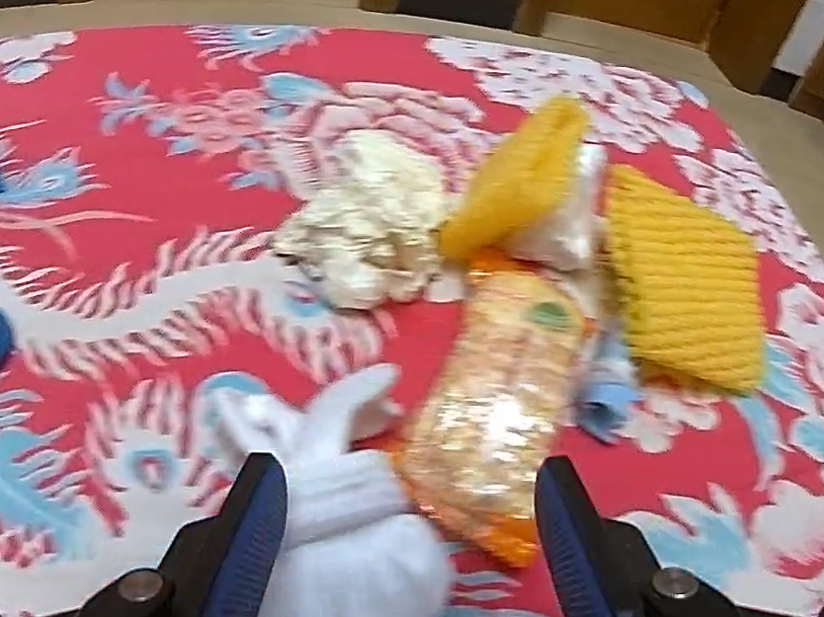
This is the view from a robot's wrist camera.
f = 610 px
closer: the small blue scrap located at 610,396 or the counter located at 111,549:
The counter
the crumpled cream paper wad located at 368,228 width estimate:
5 cm
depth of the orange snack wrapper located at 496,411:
18 cm
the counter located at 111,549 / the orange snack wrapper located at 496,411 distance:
12 cm
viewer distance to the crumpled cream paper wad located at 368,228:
20 cm
